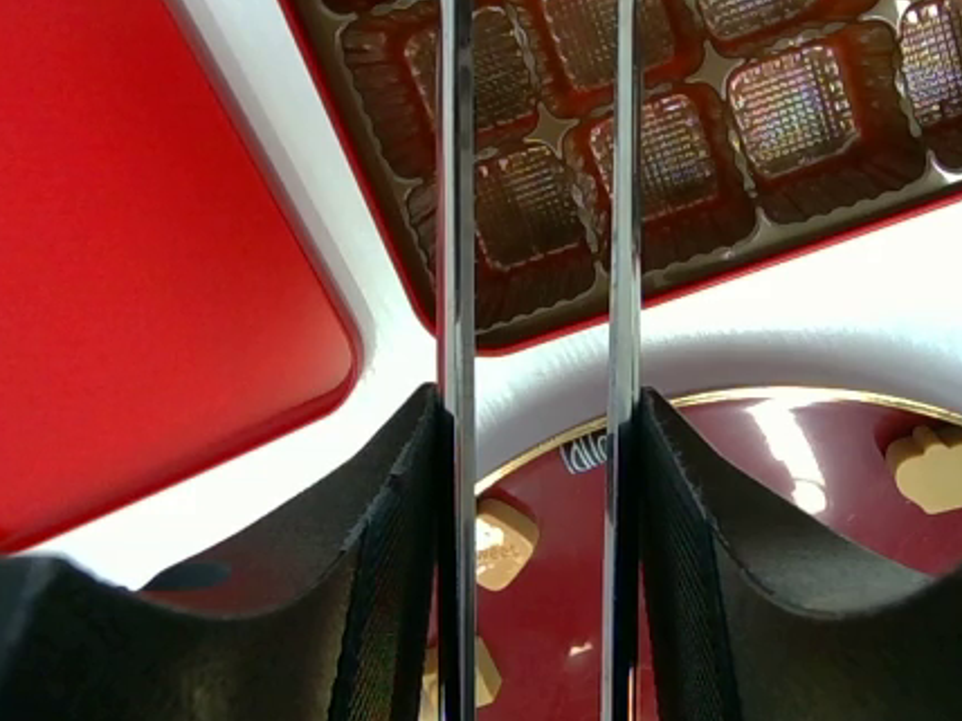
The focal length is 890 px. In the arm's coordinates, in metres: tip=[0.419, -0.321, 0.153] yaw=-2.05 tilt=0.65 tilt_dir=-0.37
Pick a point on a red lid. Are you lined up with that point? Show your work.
Red lid: pixel (84, 299)
Where the gripper would land if it went straight down: (566, 301)
Gap right in the image ≈ -0.166 m
Gap up in the image ≈ -0.015 m
Image right, in the arm's axes = (cos(yaw), sin(yaw)) = (cos(-2.05), sin(-2.05)) = (-0.461, -0.887)
Image up, in the arm's axes = (-sin(yaw), cos(yaw)) = (0.887, -0.461)
Move = gap right × image right + gap up × image up = -0.166 × (-0.461, -0.887) + (-0.015) × (0.887, -0.461) = (0.063, 0.154) m
New position = tip + move = (0.419, -0.321) + (0.063, 0.154) = (0.482, -0.167) m
Distance to move = √(0.063² + 0.154²) = 0.166 m
Lined up (within 0.02 m)? 0.166 ≥ 0.02, so no
